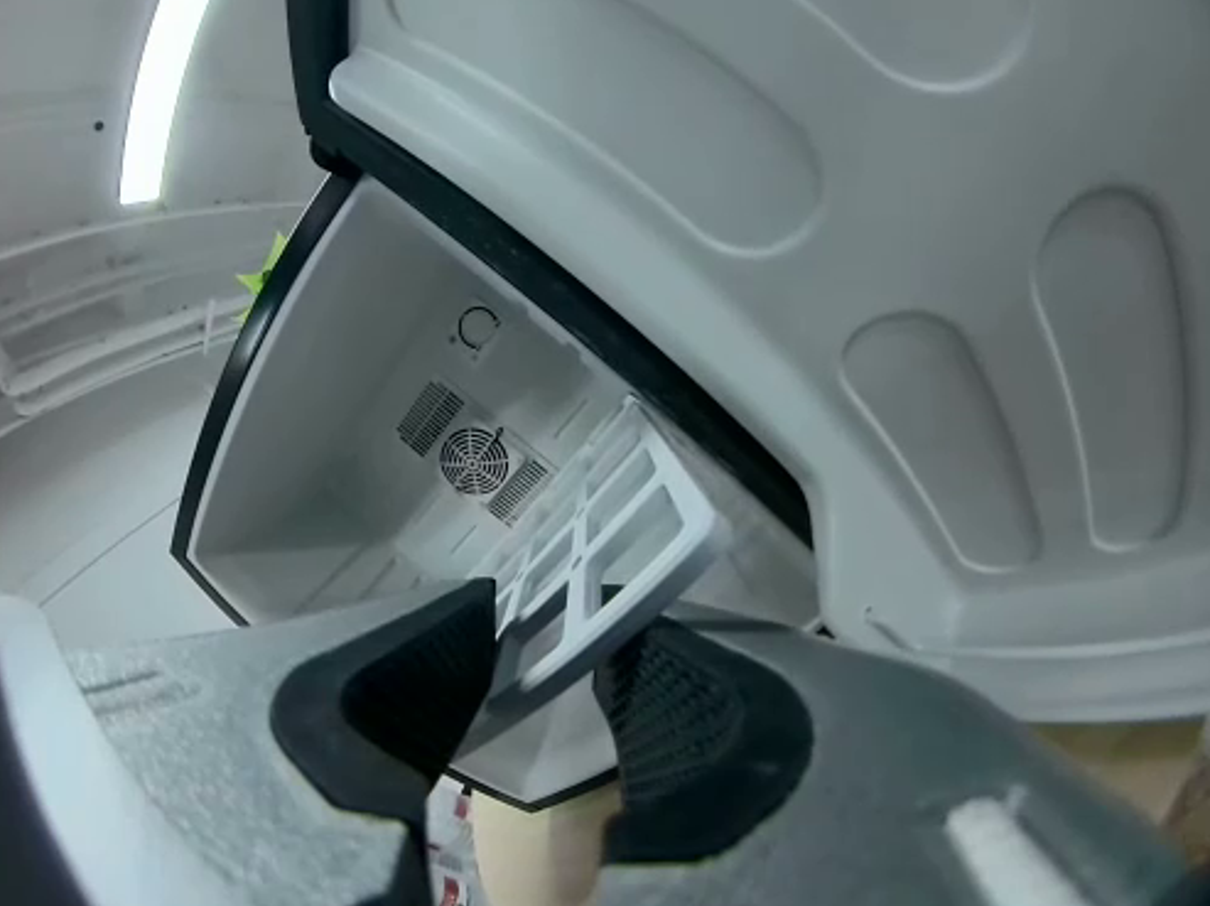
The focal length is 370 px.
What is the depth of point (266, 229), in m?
2.373
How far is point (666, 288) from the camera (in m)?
0.101
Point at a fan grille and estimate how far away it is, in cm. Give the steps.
Position in the image: (472, 457)
Endpoints: (440, 461), (509, 461)
Size in the image = 509 - 440 = 69 px
Real size: about 8.4 cm
Distance = focal length * real size / size in the image = 370 * 8.4 / 69 = 45.0 cm
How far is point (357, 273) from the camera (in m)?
0.228
